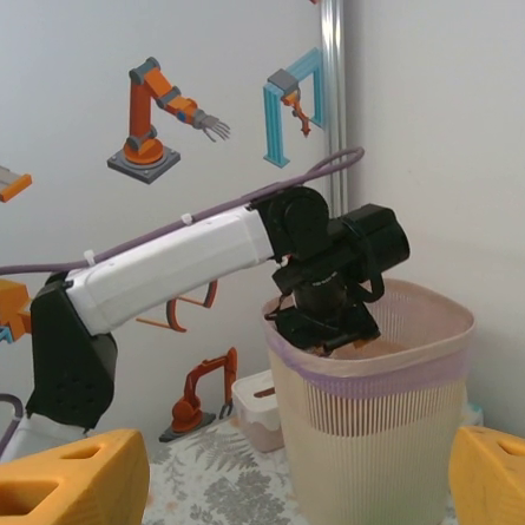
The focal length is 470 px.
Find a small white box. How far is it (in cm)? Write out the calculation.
Position in the image: (254, 395)
Endpoints: (250, 376), (265, 450)
Apparent span = sqrt((265 - 250)**2 + (450 - 376)**2) = 76 px
Physical span ~ 13.9 cm
Depth = focal length * physical span / apparent span = 470 * 13.9 / 76 = 86.0 cm
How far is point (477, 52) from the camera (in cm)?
74.6
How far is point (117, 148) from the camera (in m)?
0.756
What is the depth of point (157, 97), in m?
0.773
